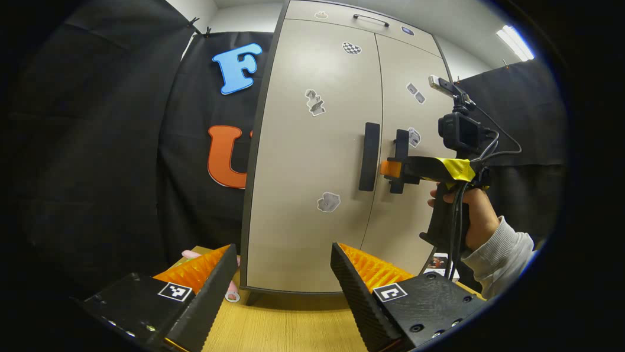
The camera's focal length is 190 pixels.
### Let me know the depth of the shoe cabinet at [320, 145]. Round it. Answer in a sentence.
It's roughly 34cm from the lens.

### Let me know the depth of the spot at [311, 266]. Round it. Answer in a sentence.
It's roughly 36cm from the lens.

### Let me know the depth of the handle at [402, 141]. Round it. Answer in a sentence.
It's roughly 33cm from the lens.

### Let me know the depth of the spot at [274, 250]. Round it. Answer in a sentence.
It's roughly 34cm from the lens.

### Let me know the depth of the spot at [306, 119]. Round it. Answer in a sentence.
It's roughly 33cm from the lens.

### Let me know the depth of the spot at [295, 145]. Round it. Answer in a sentence.
It's roughly 33cm from the lens.

### How far away from the viewer does the spot at [248, 248] sit? Round it. Tell me briefly.
34cm from the camera.

